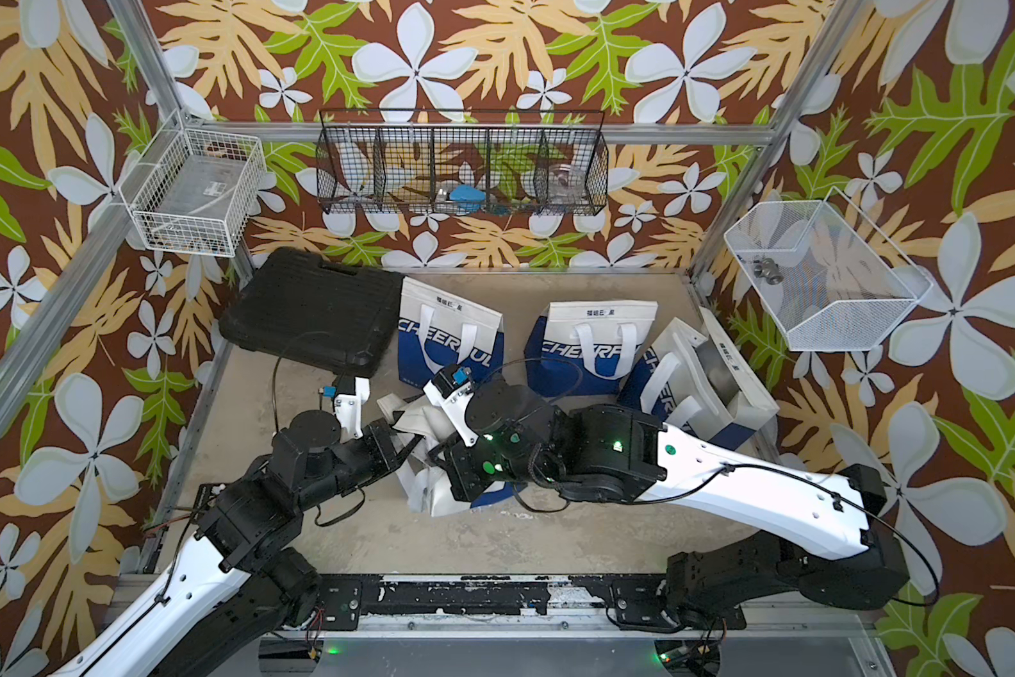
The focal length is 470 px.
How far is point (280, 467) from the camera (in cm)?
50.5
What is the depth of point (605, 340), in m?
0.839
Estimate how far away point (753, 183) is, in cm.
103.1
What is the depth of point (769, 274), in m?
0.859
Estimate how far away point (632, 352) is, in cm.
85.3
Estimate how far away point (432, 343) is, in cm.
89.0
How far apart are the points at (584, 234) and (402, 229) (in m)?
0.461
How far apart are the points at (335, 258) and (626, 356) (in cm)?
77.3
